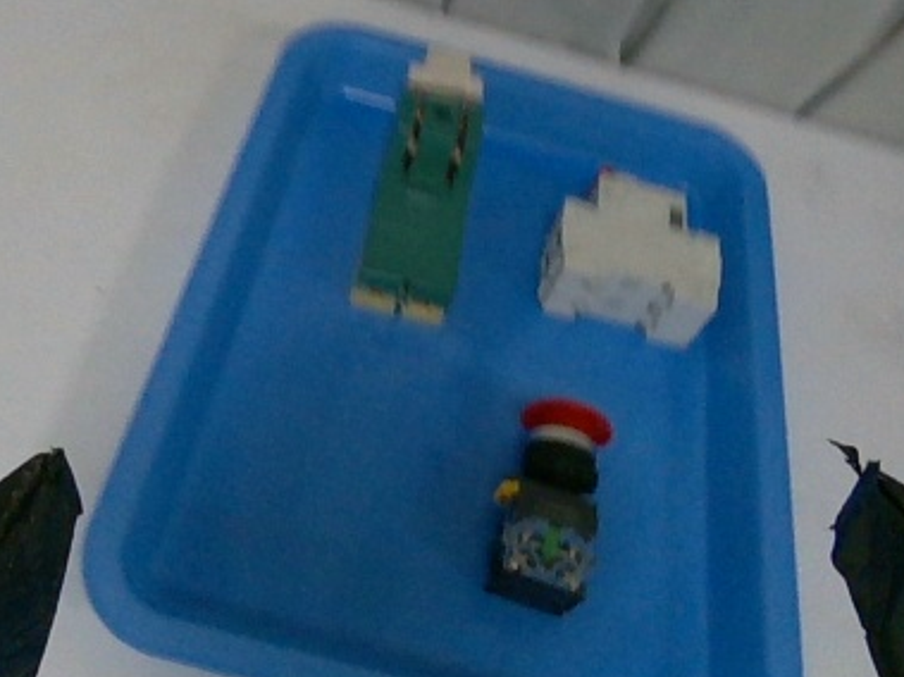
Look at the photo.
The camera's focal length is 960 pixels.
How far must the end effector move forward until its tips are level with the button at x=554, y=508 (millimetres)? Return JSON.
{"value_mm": 184}

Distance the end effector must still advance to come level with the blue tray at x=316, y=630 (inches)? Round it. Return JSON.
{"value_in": 6}

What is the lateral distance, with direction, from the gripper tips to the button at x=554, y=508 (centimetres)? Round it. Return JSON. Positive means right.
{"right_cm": 6}

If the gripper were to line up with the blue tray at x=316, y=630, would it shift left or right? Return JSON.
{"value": "left"}

